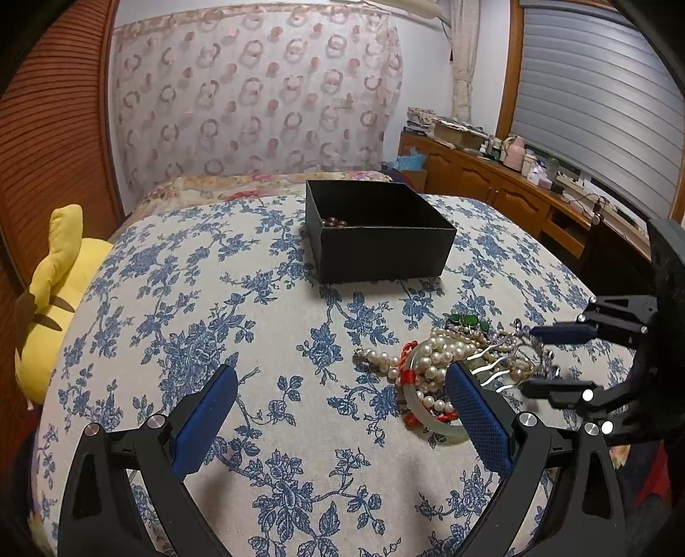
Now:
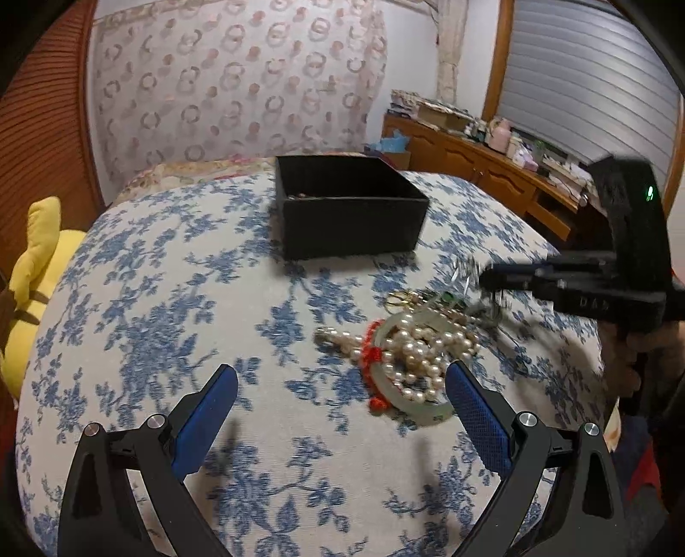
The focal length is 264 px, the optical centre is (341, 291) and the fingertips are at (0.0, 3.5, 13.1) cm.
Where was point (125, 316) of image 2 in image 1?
[162, 331]
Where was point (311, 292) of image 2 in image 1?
[347, 315]
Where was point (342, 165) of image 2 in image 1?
[372, 191]
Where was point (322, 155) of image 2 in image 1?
[349, 179]
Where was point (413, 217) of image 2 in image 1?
[441, 246]
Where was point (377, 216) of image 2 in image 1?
[409, 244]
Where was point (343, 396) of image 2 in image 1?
[380, 412]
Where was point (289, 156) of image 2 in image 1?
[317, 179]
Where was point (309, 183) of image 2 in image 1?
[340, 208]
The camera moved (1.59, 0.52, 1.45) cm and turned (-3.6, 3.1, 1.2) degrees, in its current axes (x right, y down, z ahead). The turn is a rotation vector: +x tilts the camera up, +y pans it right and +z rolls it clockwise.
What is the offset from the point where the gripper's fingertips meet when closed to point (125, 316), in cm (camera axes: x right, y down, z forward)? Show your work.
In image 1: (162, 331)
Lens distortion: too large to triangulate
Depth: about 15.4 cm
Right of the camera: about -16.9 cm
Down from the camera: about 1.9 cm
Offset = (right, down, depth) - fingertips = (-16.9, 1.9, 15.4) - (0.0, 3.5, 13.1) = (-16.9, -1.6, 2.3) cm
Is that point where the fingertips would close? no
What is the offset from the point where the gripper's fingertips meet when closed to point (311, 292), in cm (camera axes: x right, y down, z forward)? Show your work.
In image 1: (347, 315)
Lens distortion: small
With the camera's turn undone = (347, 315) rotated by (3.6, -3.1, -1.2) degrees = (333, 298)
Shift in x = 333 - 311 = 22 px
Pixels from centre = 333 - 341 = -8 px
Depth = (focal length * move right - pixels from centre * move ahead) / shift = (264 * 1.59 - (-8) * 1.45) / 22 = (419.76 - (-11.6)) / 22 = 431.36 / 22 = 19.6 cm
Right of the camera = (x - centre x) * depth / focal length = (311 - 341) * 19.6 / 264 = -2.2 cm
Down from the camera = (y - centre y) * depth / focal length = (292 - 291) * 19.6 / 264 = 0.1 cm
Offset = (right, down, depth) - fingertips = (-2.2, 0.1, 19.6) - (0.0, 3.5, 13.1) = (-2.2, -3.4, 6.5) cm
Is that point where the fingertips would close? no
